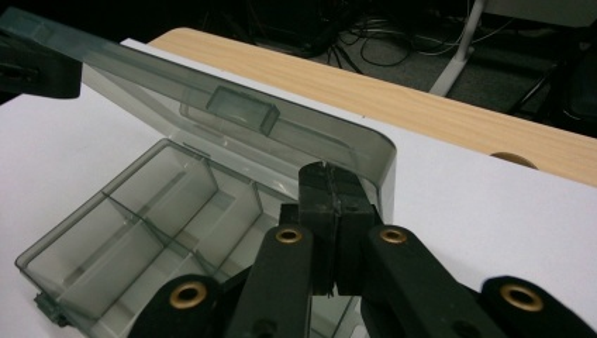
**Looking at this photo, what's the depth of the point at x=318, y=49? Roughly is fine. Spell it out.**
one hundred fifty-eight centimetres

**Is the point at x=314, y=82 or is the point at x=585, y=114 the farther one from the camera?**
the point at x=585, y=114

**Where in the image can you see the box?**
x=141, y=226

